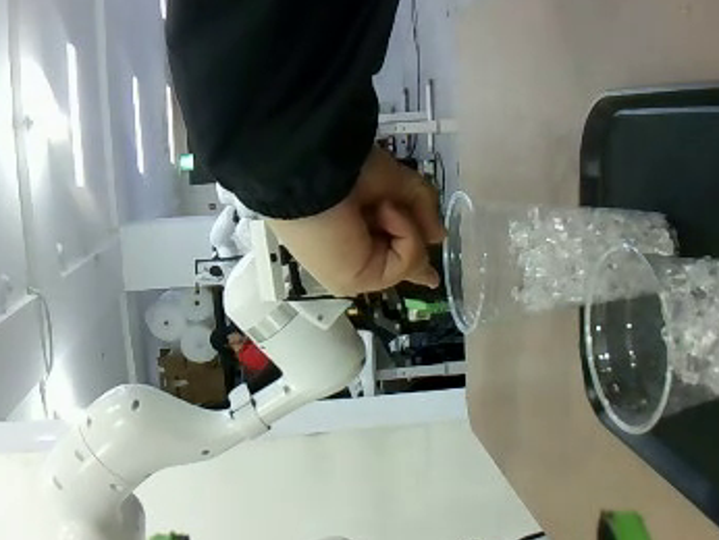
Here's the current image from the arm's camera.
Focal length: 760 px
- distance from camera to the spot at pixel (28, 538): 1038 mm.
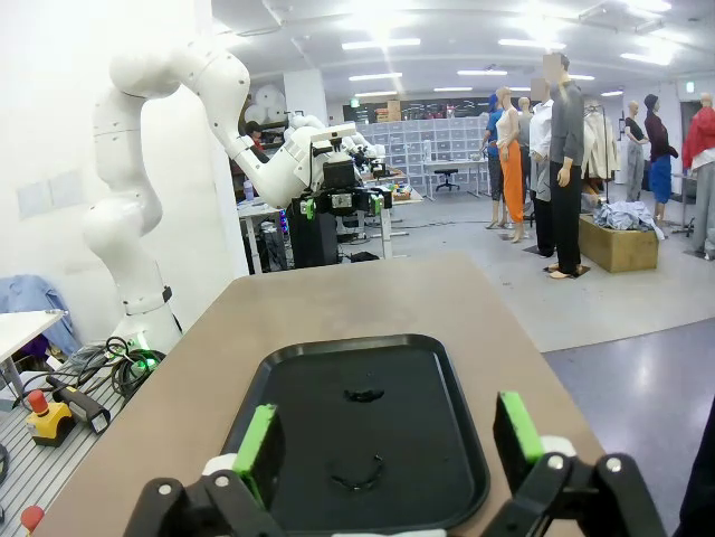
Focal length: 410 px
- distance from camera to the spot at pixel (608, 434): 1359 mm.
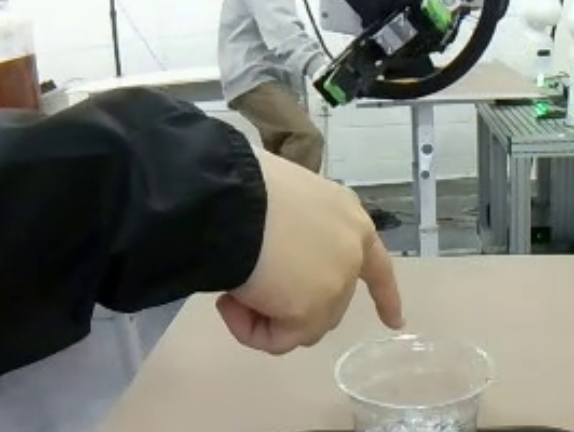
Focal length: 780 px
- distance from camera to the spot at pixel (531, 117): 2553 mm.
